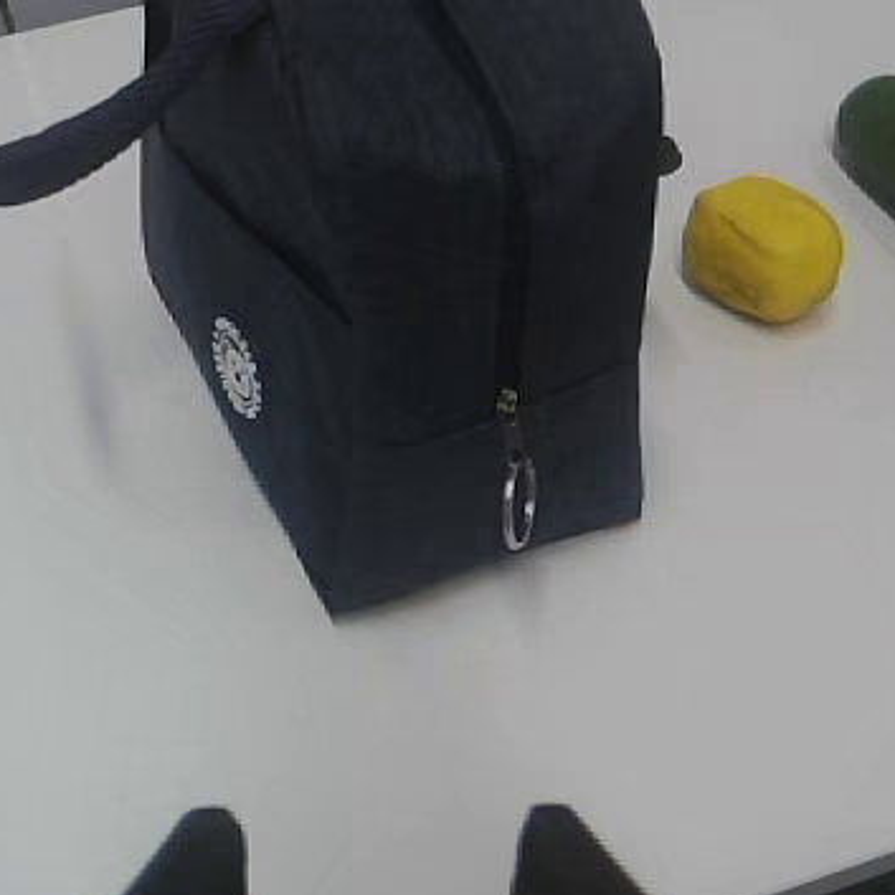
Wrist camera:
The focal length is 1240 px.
Question: To make the centring error on the lemon worse, should the camera be rotated right or left?
Answer: left

Question: If the lemon stays put and the white logo is nudged sideways toward it, is the white logo nudged left or right?
Answer: right

Question: Where would you grab the white logo, its right or left side, to pull it in toward the middle of the image?
Answer: right

